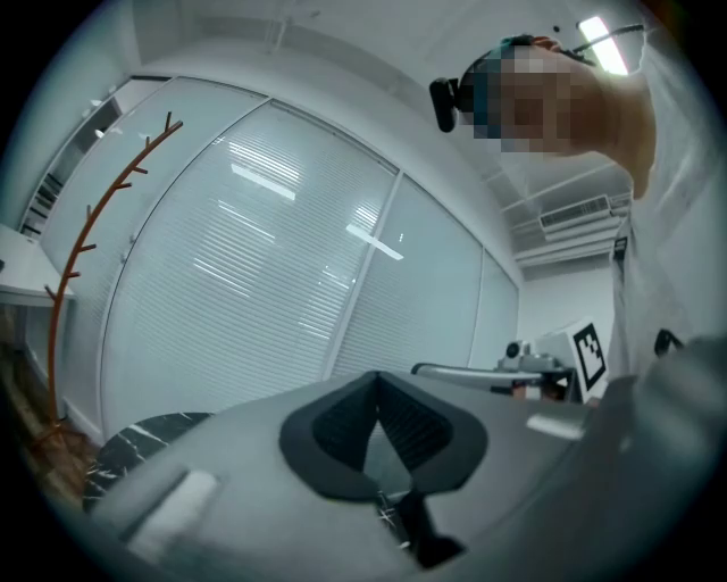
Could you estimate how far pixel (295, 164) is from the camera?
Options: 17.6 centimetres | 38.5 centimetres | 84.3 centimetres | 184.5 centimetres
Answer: 84.3 centimetres
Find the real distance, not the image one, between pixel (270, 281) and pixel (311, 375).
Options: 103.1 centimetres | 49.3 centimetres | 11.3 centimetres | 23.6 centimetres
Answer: 49.3 centimetres
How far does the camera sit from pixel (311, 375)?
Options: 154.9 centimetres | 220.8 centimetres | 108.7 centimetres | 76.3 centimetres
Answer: 76.3 centimetres
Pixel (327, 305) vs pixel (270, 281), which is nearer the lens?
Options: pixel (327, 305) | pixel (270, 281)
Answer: pixel (270, 281)
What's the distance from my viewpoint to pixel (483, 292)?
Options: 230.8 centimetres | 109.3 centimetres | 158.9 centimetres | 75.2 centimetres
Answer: 158.9 centimetres
